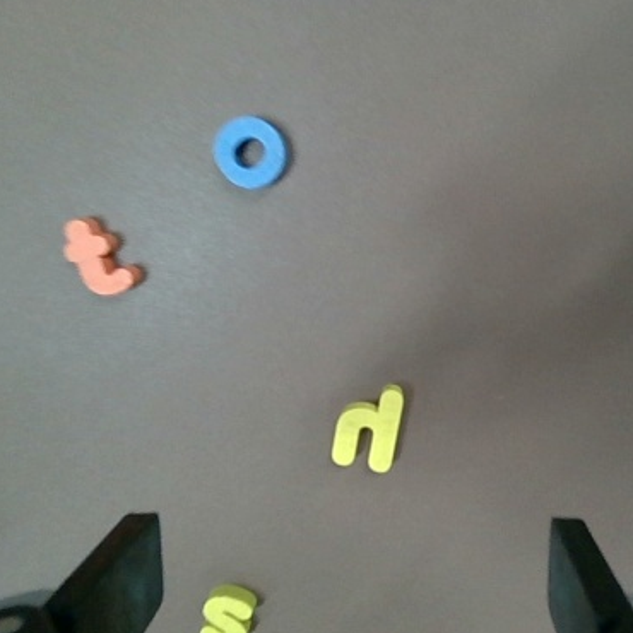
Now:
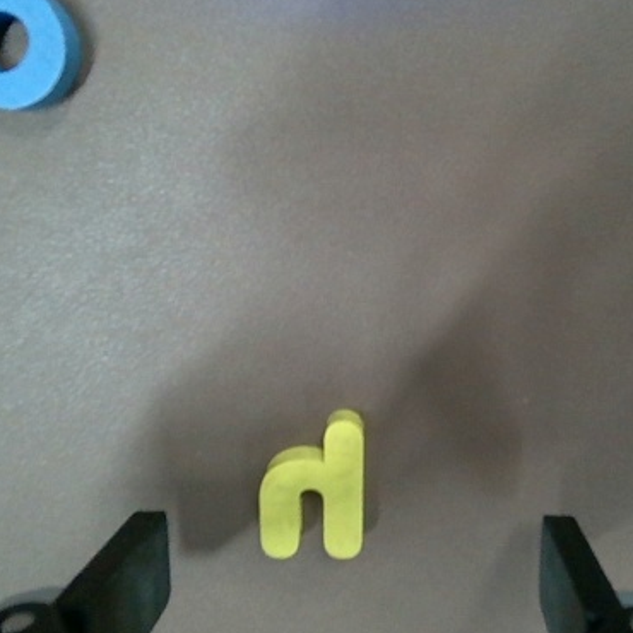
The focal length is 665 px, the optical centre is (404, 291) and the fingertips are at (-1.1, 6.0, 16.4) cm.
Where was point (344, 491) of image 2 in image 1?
[386, 432]
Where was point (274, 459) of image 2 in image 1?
[347, 406]
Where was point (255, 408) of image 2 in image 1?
[345, 374]
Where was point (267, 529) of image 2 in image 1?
[337, 446]
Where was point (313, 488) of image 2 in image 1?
[368, 426]
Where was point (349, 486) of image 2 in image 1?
[390, 429]
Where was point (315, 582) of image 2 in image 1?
[359, 484]
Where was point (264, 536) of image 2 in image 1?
[334, 450]
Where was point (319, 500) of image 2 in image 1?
[370, 434]
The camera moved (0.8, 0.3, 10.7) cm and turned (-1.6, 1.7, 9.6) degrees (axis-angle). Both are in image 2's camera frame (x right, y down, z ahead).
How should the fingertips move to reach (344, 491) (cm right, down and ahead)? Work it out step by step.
Same point in image 1: (386, 432)
Lens distortion: small
Corrected for the turn = (386, 432) rotated by (1.6, -1.7, -9.6) degrees = (389, 416)
Shift in y = 416 - 491 = -75 px
Pixels from centre = 416 - 291 = 125 px
Depth = (focal length × move down - pixels from centre × move ahead) / shift = (665 × 0.3 - 125 × 10.7) / (-75) = (199.5 - 1337.5) / (-75) = -1138 / (-75) = 15.2 cm
Right of the camera = (x - centre x) × depth / focal length = (344 - 404) × 15.2 / 665 = -1.4 cm
Down from the camera = (y - centre y) × depth / focal length = (491 - 291) × 15.2 / 665 = 4.6 cm
From the fingertips = (right, down, depth) - fingertips = (-1.4, 4.6, 15.2) - (-1.1, 6.0, 16.4) = (-0.3, -1.4, -1.2) cm
Would the fingertips close on that exact spot? maybe
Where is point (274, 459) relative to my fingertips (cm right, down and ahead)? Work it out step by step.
Same point in image 1: (347, 406)
Lens distortion: small
Corrected for the turn = (347, 406) rotated by (1.6, -1.7, -9.6) degrees = (346, 397)
Shift in x = 346 - 274 = 72 px
Pixels from centre = 346 - 404 = -58 px
Depth = (focal length × move right - pixels from centre × move ahead) / shift = (665 × 0.8 - (-58) × 10.7) / 72 = (532 - (-620.6)) / 72 = 1152.6 / 72 = 16.0 cm
Right of the camera = (x - centre x) × depth / focal length = (274 - 404) × 16.0 / 665 = -3.1 cm
Down from the camera = (y - centre y) × depth / focal length = (459 - 291) × 16.0 / 665 = 4.0 cm
From the fingertips = (right, down, depth) - fingertips = (-3.1, 4.0, 16.0) - (-1.1, 6.0, 16.4) = (-2.0, -2.0, -0.4) cm
Would the fingertips close on that exact spot? no
